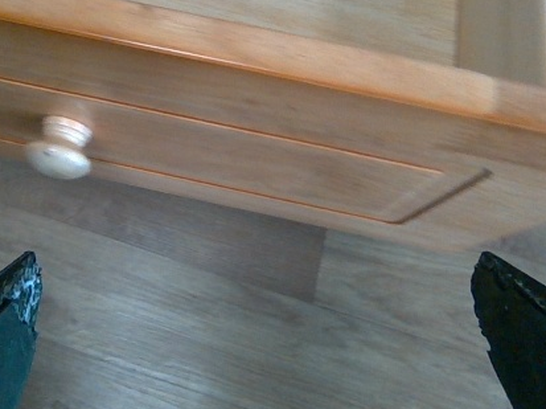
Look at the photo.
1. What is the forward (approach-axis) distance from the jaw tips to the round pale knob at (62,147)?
I'd say 0.094 m.
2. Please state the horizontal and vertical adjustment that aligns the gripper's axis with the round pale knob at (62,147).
The sideways and vertical offset from the gripper's axis to the round pale knob at (62,147) is 0.060 m left and 0.029 m down.
